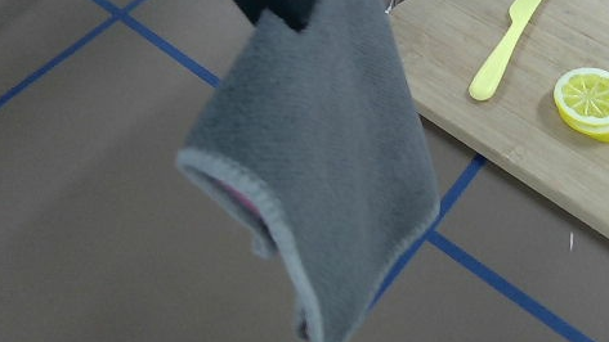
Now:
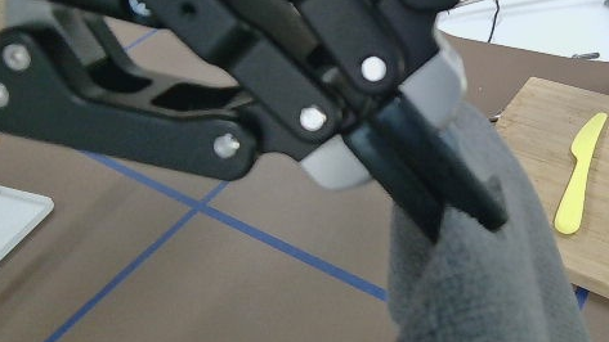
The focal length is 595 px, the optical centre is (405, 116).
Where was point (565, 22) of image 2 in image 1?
out of view
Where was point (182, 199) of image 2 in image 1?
[104, 5]
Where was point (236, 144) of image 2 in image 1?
moved
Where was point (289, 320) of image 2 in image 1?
hidden
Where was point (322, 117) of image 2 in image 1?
moved
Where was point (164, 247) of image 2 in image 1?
[77, 54]
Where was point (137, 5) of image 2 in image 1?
moved
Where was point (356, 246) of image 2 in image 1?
hidden
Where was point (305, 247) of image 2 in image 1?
[219, 75]
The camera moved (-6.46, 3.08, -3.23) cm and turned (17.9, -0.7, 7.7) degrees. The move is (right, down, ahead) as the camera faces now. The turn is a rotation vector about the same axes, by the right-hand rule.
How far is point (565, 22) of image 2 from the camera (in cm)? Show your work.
In image 1: out of view, so can't triangulate
Estimated depth ≈ 104.5 cm
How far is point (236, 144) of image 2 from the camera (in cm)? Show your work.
In image 1: it moved, so can't triangulate
Estimated depth ≈ 14.9 cm
